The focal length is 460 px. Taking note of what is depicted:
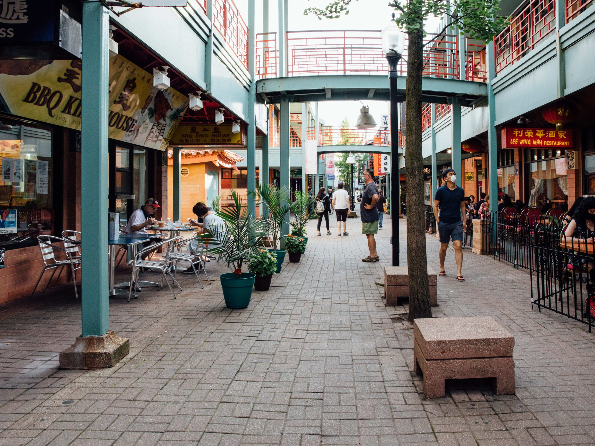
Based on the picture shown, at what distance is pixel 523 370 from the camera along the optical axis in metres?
3.96

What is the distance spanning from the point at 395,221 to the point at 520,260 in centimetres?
371

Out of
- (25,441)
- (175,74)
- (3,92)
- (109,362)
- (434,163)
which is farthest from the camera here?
(434,163)

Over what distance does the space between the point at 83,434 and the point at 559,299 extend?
601 centimetres

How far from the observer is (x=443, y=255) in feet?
27.5

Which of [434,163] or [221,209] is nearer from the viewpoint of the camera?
[221,209]

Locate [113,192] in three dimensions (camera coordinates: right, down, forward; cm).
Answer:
(-378, -63, 936)

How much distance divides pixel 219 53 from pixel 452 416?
24.6 ft

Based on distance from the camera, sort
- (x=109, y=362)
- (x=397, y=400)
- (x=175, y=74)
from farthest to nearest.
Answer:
(x=175, y=74)
(x=109, y=362)
(x=397, y=400)

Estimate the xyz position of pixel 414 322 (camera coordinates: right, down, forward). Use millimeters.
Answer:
(1021, 870, 3967)

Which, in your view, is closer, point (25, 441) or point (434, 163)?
point (25, 441)

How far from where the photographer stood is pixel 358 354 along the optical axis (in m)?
4.46

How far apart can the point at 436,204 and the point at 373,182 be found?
2163 mm

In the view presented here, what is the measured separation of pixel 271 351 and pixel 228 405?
122 cm

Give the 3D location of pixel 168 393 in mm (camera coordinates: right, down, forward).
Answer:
(-1007, 1326, 3551)

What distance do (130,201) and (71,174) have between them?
2468 mm

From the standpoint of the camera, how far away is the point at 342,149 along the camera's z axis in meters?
27.5

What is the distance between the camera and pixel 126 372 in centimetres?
396

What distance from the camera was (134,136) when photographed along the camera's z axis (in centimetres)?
935

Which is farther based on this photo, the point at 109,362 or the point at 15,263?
the point at 15,263

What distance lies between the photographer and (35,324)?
539 cm

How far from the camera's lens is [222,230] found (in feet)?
20.9

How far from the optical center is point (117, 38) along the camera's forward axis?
6.01m
